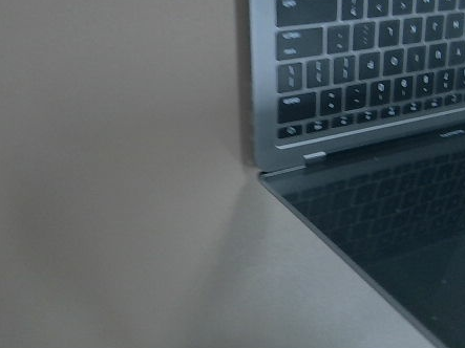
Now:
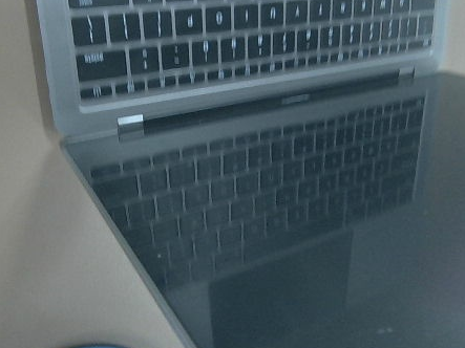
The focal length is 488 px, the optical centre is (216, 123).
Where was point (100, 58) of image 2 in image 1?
[297, 100]
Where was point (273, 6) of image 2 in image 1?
[439, 48]
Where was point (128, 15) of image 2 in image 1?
[322, 62]
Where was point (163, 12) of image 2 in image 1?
[349, 57]
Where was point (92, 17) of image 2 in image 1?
[294, 65]
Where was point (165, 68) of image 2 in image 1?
[346, 108]
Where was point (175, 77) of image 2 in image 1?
[354, 115]
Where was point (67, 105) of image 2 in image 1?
[267, 143]
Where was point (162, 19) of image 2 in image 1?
[348, 64]
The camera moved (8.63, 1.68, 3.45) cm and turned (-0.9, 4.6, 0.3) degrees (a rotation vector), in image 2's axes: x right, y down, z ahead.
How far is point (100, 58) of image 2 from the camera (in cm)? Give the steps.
Match in image 1: (297, 100)
Lens distortion: small
Without the rotation = (297, 100) rotated by (0.9, -4.6, -0.3) degrees = (257, 92)
Parallax in x = 257 - 100 = 157 px
Pixels from centre = 257 - 216 = 41 px
Depth = (focal length * move right - pixels from centre * move ahead) / parallax = (488 * 8.63 - 41 * 3.45) / 157 = (4211.44 - 141.45) / 157 = 4069.99 / 157 = 25.9 cm
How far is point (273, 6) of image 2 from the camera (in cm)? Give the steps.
Match in image 1: (439, 48)
Lens distortion: small
Without the rotation = (439, 48) rotated by (0.9, -4.6, -0.3) degrees = (393, 42)
Parallax in x = 393 - 273 = 120 px
Pixels from centre = 393 - 216 = 177 px
Depth = (focal length * move right - pixels from centre * move ahead) / parallax = (488 * 8.63 - 177 * 3.45) / 120 = (4211.44 - 610.65) / 120 = 3600.79 / 120 = 30.0 cm
